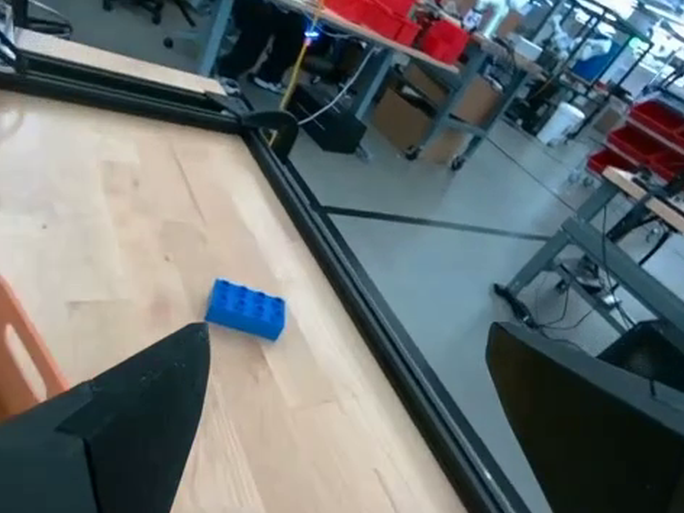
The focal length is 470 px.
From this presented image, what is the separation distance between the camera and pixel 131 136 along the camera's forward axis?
1.710ft

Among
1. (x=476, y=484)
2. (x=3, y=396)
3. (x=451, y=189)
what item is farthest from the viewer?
(x=451, y=189)

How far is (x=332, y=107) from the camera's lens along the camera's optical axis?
3103 mm

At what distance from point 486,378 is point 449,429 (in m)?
1.710

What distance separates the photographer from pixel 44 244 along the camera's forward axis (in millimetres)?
347

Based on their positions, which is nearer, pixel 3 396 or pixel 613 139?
pixel 3 396

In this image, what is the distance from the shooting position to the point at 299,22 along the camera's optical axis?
307.0 cm

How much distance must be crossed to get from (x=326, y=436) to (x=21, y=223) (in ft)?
0.955

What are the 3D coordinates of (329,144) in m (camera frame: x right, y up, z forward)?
(-0.087, 0.734, 3.065)

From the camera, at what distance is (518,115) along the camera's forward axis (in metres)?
5.900

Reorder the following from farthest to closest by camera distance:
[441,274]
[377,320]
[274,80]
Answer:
[274,80], [441,274], [377,320]

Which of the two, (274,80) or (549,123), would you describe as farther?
(549,123)

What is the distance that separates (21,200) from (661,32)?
5.873 metres

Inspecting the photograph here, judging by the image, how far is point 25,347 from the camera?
21.0 cm

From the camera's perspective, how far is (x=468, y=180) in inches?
154.91

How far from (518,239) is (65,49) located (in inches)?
129.36

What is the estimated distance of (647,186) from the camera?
7.392ft

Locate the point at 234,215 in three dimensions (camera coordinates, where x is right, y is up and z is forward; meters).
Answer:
(-0.118, 0.045, 0.500)

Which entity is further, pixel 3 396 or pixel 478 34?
pixel 478 34

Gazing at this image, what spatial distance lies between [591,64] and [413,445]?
18.603 ft

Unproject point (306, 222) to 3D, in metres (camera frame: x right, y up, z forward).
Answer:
(-0.042, 0.039, 0.533)

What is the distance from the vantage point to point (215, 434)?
30.1 centimetres

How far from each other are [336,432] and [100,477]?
0.312m
